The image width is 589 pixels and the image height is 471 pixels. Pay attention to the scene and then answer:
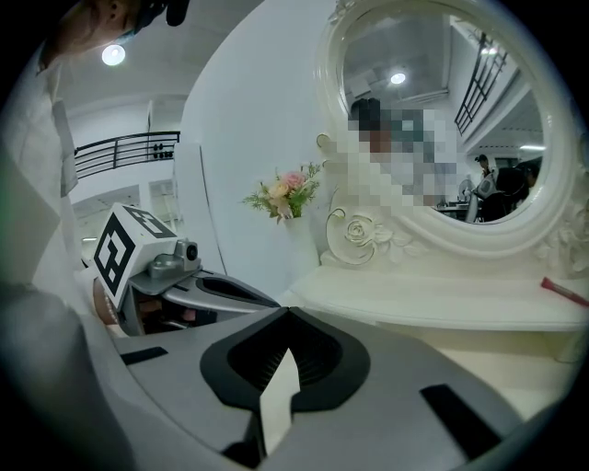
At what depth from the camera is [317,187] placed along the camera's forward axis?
315 mm

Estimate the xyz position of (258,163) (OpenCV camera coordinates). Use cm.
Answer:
(-14.0, -30.3, 51.8)

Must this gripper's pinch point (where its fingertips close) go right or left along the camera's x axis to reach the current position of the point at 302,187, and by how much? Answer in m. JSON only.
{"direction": "right", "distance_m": 0.027}

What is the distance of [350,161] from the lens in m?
0.25

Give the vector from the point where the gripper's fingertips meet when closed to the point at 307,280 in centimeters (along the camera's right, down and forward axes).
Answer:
(4.3, 4.7, 21.2)

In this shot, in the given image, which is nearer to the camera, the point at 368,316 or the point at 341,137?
the point at 368,316

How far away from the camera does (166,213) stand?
2.55m

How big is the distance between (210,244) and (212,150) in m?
0.78

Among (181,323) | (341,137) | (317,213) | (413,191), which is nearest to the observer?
(181,323)

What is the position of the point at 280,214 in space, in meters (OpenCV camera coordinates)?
(-0.030, -0.056, 0.335)

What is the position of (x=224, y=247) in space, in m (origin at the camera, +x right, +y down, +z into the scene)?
(-0.557, 0.083, 1.062)

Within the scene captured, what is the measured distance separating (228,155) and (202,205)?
0.62 metres

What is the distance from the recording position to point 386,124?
0.620 ft

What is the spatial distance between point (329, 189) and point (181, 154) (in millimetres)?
1407

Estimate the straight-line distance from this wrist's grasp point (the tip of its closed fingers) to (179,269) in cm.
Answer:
10.5

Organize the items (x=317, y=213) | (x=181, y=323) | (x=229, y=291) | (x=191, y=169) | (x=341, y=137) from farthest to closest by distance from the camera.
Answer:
(x=191, y=169)
(x=317, y=213)
(x=341, y=137)
(x=229, y=291)
(x=181, y=323)

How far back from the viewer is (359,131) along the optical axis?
22.3 cm

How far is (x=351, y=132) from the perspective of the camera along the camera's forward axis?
0.23m

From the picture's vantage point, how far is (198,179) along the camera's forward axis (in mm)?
1052

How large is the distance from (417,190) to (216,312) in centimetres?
33.3

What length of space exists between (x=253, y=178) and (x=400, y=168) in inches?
21.04

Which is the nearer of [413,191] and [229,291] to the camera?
[229,291]

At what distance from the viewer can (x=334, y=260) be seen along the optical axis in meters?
0.34

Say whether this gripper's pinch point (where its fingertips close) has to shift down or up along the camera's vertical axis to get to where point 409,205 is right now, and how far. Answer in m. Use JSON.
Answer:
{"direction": "up", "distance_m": 0.108}

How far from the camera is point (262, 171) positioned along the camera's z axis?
1.678 ft

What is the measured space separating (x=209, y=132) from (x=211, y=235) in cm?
86.2
